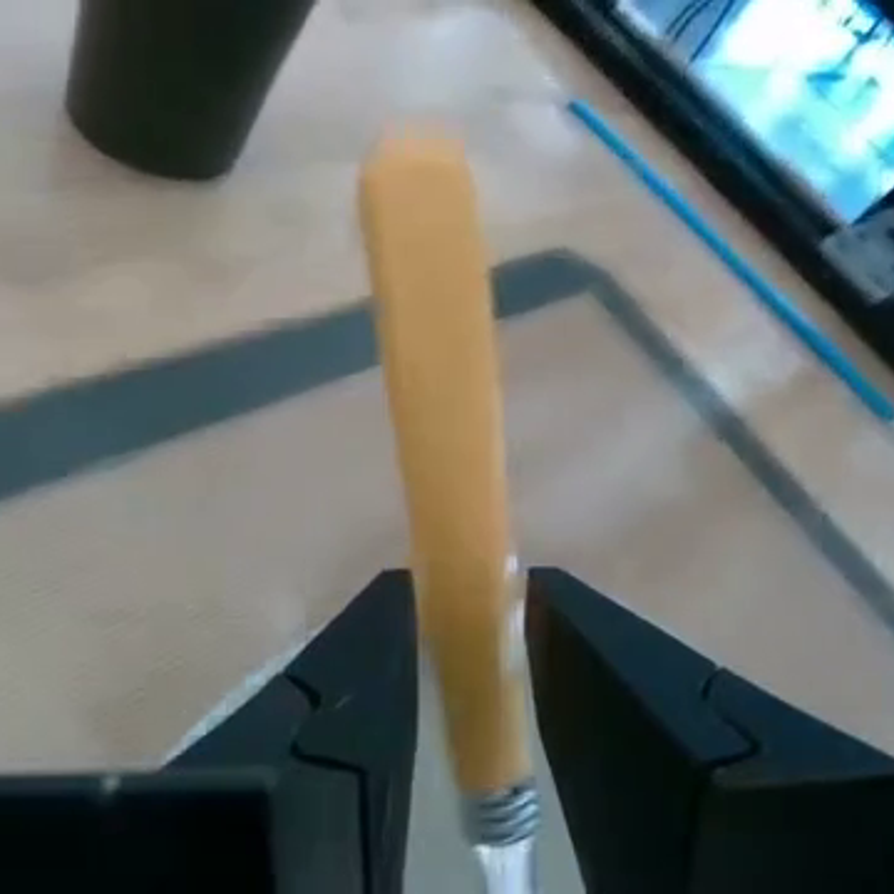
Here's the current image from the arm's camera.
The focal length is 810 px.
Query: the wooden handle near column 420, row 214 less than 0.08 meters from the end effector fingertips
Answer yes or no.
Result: yes
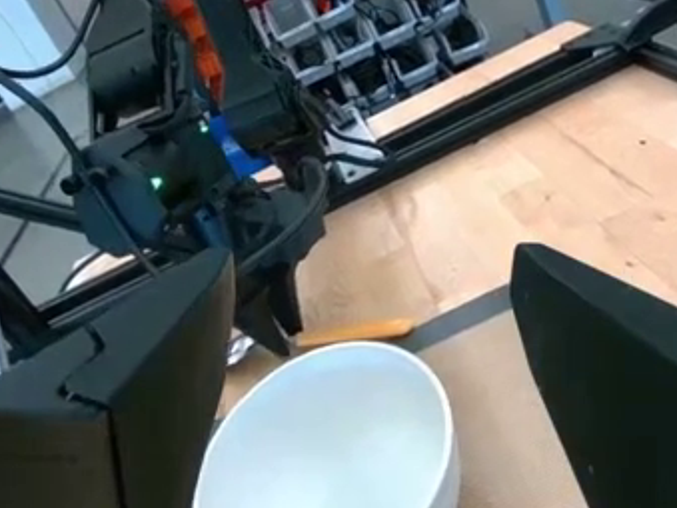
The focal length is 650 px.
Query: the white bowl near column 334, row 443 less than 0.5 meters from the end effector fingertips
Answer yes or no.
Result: yes
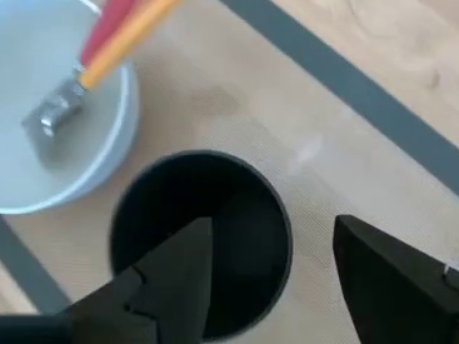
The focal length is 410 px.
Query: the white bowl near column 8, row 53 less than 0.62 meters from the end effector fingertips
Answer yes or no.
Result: yes
